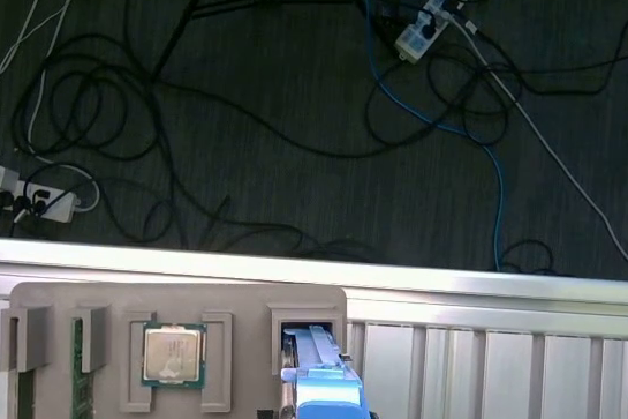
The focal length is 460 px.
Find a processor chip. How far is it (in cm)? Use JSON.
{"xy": [173, 345], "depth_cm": 26.6}
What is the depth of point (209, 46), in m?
1.092
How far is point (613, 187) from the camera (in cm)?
111.5
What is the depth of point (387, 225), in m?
1.096
